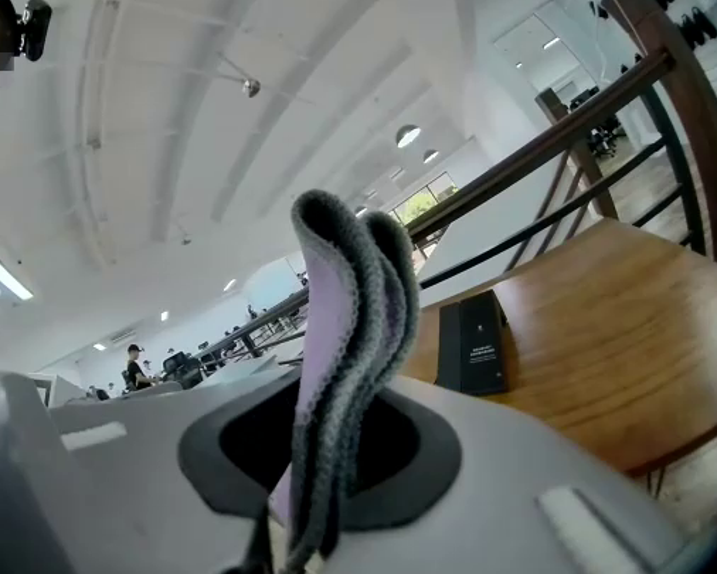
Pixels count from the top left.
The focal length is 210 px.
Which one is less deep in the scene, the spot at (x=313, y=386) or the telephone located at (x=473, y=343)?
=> Closer: the spot at (x=313, y=386)
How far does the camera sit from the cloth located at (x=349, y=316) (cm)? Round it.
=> Looks like 7cm.
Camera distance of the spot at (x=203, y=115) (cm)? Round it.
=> 231cm.
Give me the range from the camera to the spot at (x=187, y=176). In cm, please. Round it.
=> It's about 314cm away.
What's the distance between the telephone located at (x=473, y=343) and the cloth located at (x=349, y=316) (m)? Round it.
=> Estimated: 0.56m.
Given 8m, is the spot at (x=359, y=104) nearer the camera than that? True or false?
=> true
